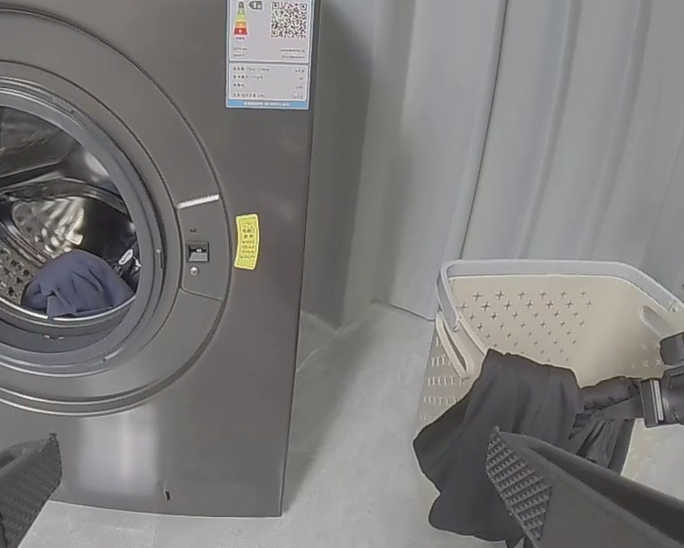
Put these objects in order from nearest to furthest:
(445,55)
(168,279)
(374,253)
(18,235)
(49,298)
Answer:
(168,279)
(49,298)
(18,235)
(445,55)
(374,253)

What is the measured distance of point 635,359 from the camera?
711 mm

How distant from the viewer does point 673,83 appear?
0.949 metres

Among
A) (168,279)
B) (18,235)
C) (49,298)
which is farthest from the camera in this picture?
(18,235)

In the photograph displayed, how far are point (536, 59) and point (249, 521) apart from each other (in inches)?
39.61

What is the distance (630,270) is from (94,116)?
2.634 feet

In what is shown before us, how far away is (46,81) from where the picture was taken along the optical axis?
30.6 centimetres

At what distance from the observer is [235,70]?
0.320 metres

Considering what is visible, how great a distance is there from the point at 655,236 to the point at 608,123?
18.67 inches

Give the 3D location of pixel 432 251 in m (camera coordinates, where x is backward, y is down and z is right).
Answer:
(-1.055, -0.049, 0.208)

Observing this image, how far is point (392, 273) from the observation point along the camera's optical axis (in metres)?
1.121

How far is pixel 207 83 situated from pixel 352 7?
564 millimetres

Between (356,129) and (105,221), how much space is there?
49.8cm

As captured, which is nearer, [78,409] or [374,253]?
[78,409]

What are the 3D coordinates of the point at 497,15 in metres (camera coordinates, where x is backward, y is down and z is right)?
(-0.782, -0.482, 0.314)

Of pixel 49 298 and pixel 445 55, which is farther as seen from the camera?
pixel 445 55

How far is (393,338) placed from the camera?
1.078 meters

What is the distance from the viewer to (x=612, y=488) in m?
0.077

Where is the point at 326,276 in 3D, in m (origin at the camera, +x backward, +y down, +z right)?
(-1.043, 0.006, -0.034)

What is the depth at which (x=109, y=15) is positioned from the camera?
280 millimetres

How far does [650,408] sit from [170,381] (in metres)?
0.531

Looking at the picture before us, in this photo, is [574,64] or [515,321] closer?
[515,321]

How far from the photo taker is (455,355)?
0.584 m
